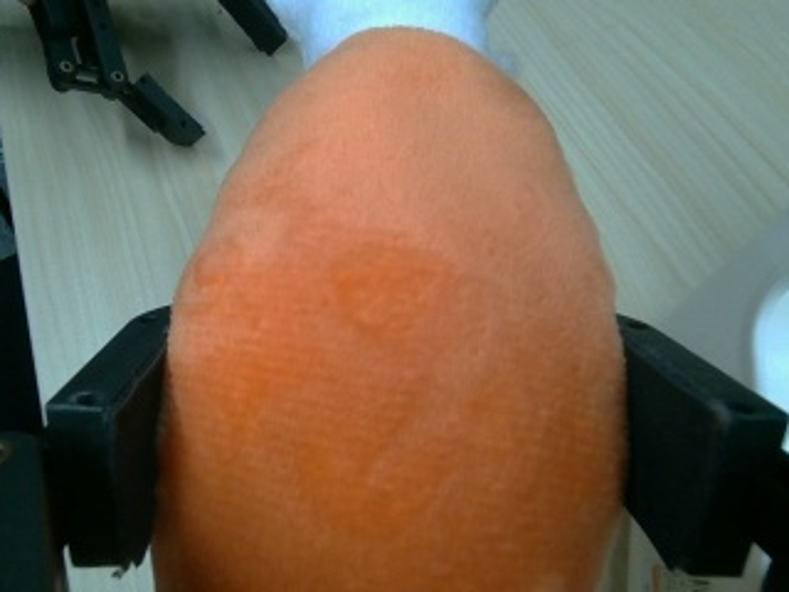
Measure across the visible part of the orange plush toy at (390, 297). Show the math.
True span ≈ 6.0 cm
Opposite edges: (178, 297), (612, 297)
Span in pixels = 612 − 178 = 434 px
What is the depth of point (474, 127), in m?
0.073
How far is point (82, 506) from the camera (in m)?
0.065
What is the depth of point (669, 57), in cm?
30.6
